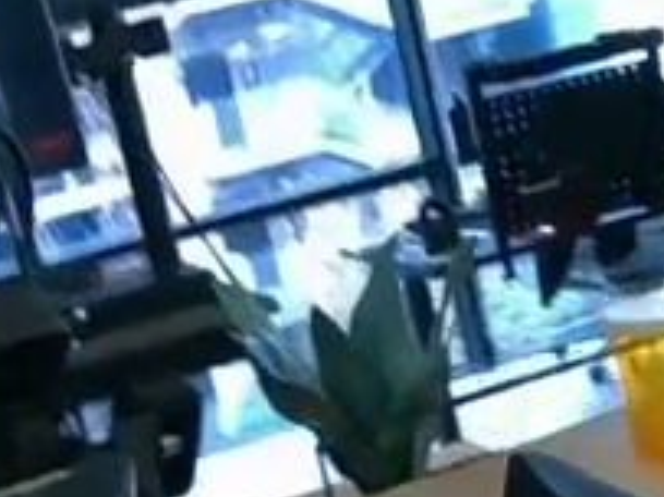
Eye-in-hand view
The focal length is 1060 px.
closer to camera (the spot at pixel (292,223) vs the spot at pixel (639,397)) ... The spot at pixel (639,397).
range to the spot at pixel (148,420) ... 494mm.
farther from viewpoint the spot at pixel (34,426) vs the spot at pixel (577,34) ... The spot at pixel (577,34).
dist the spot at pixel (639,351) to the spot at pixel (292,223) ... 3389mm.
